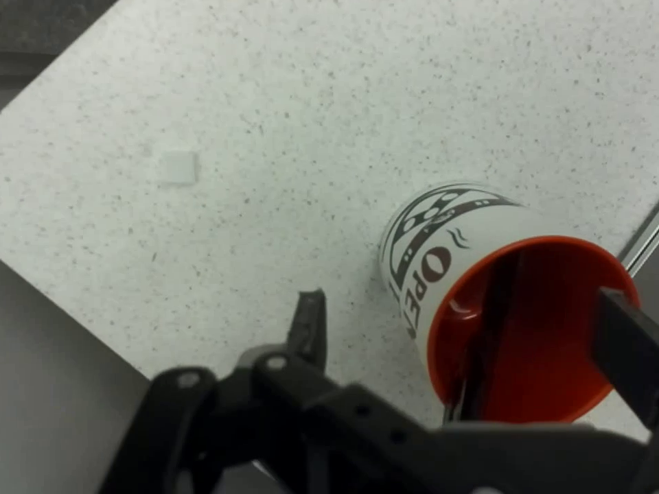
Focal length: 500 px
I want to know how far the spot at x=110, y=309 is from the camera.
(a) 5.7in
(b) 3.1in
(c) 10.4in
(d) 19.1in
(c)
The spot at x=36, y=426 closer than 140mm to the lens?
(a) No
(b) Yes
(a)
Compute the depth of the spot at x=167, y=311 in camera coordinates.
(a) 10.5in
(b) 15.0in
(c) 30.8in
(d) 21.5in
(a)
